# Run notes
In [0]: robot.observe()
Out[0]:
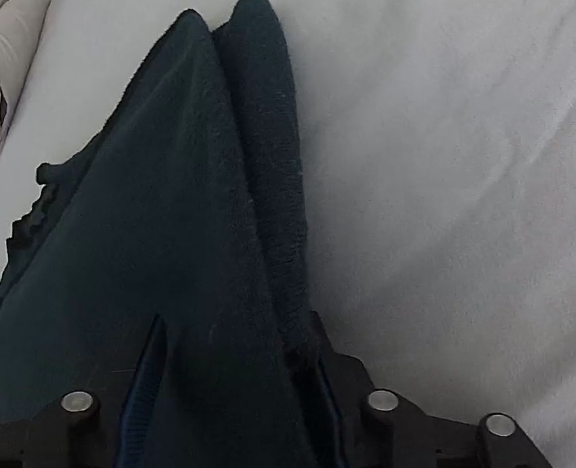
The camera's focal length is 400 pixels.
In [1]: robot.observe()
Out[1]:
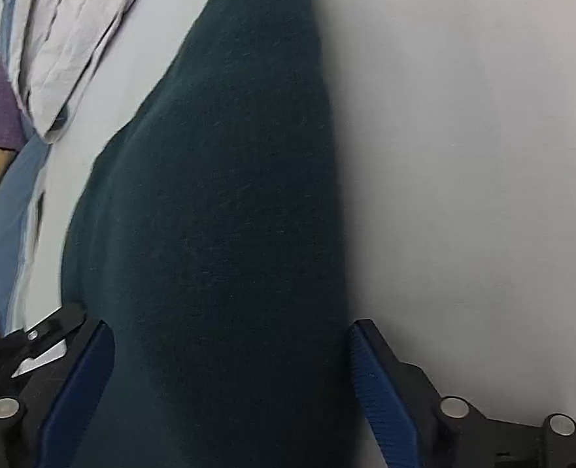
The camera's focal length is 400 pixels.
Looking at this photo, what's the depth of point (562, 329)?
78 mm

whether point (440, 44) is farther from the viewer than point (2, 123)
no

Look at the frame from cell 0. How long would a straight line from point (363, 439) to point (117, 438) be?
50 mm

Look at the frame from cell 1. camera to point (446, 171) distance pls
110 mm

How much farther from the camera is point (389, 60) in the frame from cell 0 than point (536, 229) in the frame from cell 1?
36 mm

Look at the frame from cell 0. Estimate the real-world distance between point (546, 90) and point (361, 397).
90 mm

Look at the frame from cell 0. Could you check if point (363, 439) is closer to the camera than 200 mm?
yes

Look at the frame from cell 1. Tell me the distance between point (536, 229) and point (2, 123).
1554 mm

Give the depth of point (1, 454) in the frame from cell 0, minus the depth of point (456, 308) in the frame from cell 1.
-45 mm

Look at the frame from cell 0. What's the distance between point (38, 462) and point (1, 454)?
12 mm

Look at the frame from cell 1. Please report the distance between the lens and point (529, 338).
84 mm

